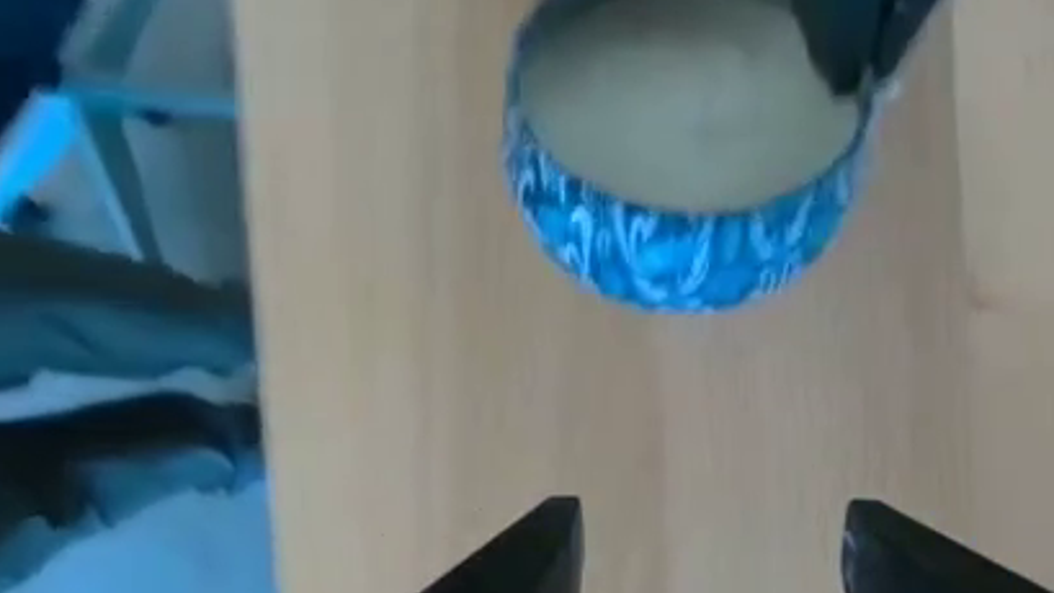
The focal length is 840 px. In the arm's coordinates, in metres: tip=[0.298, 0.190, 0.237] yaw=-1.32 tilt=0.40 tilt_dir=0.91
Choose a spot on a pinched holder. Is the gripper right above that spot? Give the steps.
Pinched holder: pixel (686, 153)
Spot straight below the gripper: (791, 448)
Offset right in the picture: about -0.011 m
Offset up in the picture: about 0.057 m
Picture right, in the arm's axes = (cos(yaw), sin(yaw)) = (cos(-1.32), sin(-1.32)) = (0.248, -0.969)
Picture up, in the arm's axes = (-sin(yaw), cos(yaw)) = (0.969, 0.248)
Move = offset right * picture right + offset up * picture up = -0.011 * (0.248, -0.969) + 0.057 * (0.969, 0.248) = (0.053, 0.025) m
Goal = tip + move = (0.298, 0.190) + (0.053, 0.025) = (0.351, 0.215) m
Length of the move = sqrt(0.053^2 + 0.025^2) = 0.059 m
Lined up (within 0.02 m)? 0.059 >= 0.02, so no
